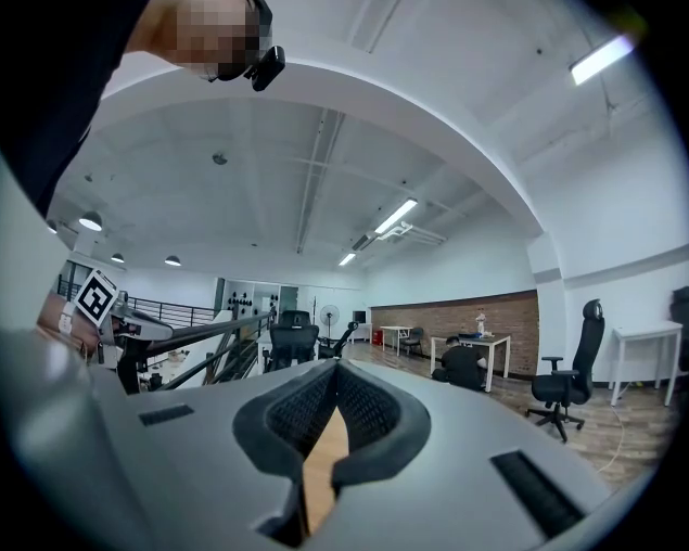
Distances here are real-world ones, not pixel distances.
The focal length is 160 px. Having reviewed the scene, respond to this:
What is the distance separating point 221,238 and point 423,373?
6954 mm

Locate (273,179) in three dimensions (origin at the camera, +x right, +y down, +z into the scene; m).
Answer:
(-1.314, -1.811, 2.689)

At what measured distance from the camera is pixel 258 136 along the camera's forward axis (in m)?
1.768

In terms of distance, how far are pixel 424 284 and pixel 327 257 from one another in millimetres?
3642

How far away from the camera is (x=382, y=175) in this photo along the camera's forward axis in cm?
247.6

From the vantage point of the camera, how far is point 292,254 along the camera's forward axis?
19.013 ft

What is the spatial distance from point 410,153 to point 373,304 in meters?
4.880

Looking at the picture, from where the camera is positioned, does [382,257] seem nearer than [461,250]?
No

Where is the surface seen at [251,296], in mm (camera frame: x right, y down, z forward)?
(-3803, 855, 6115)

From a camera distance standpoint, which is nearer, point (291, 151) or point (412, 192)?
point (291, 151)

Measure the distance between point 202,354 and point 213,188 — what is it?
373.8 centimetres

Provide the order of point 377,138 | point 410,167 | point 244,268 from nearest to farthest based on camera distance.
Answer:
1. point 377,138
2. point 410,167
3. point 244,268

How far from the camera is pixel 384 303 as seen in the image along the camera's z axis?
17.579ft

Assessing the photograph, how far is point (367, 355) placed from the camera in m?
4.044

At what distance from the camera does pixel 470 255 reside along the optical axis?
109.32 inches

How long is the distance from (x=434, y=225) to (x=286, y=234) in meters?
4.121

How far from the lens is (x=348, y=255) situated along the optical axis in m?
4.913

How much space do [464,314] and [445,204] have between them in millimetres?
2202

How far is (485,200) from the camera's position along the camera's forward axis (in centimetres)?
234.9

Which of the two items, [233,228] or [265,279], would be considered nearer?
[233,228]

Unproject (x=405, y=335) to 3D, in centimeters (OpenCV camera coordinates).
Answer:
(166.5, 164.2, 418.4)

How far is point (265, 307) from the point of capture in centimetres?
619.3

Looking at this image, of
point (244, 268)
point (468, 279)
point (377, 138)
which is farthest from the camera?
point (244, 268)
